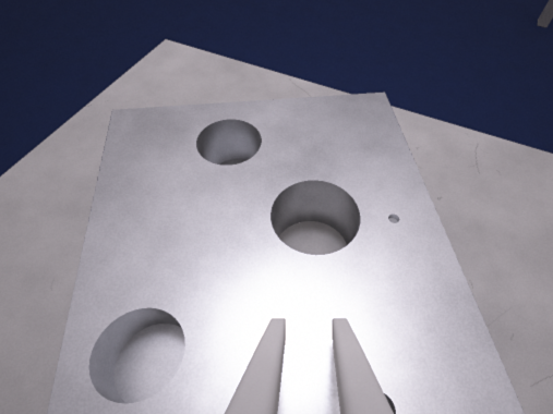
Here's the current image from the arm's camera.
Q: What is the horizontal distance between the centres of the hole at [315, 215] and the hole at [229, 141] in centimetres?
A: 6.7 cm
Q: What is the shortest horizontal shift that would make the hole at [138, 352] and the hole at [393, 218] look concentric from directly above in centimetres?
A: 12.3 cm
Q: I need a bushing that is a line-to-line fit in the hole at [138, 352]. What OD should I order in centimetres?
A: 3.4 cm
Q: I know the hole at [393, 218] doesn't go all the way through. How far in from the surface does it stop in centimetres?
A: 0.3 cm
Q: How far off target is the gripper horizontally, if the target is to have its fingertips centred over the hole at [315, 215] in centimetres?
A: 5.8 cm
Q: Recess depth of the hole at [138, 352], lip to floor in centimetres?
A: 2.1 cm
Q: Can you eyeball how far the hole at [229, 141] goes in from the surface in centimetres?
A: 3.3 cm
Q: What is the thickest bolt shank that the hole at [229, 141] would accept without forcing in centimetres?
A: 3.6 cm
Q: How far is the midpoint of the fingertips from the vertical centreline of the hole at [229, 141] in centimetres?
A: 11.4 cm
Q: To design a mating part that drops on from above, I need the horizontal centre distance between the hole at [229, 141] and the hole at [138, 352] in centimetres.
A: 11.4 cm
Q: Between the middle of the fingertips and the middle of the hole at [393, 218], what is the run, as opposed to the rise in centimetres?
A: 7.1 cm
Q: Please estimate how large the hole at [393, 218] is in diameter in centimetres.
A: 0.5 cm
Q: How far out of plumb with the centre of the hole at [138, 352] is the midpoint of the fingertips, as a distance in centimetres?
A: 6.3 cm
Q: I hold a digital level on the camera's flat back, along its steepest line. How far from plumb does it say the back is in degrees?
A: 55 degrees
